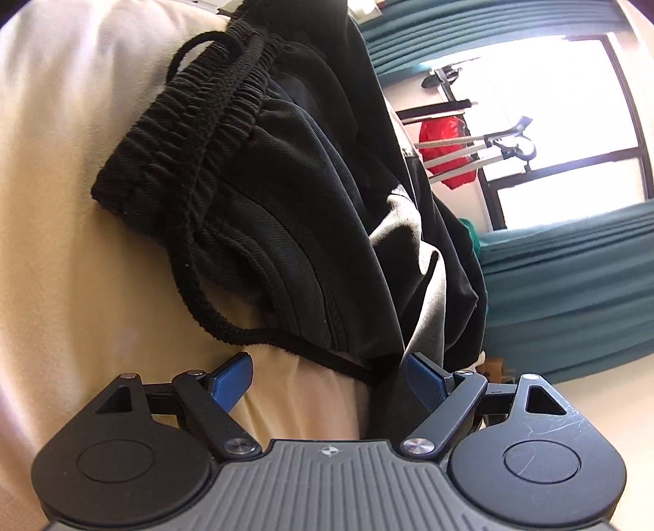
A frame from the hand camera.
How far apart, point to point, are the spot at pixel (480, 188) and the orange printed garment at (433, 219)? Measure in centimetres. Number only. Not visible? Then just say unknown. unknown
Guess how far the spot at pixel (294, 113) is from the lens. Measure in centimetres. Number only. 15.0
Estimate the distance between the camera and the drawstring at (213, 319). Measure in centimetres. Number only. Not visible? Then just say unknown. 12.6
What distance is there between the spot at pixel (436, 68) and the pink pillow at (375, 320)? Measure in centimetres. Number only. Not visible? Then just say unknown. unknown
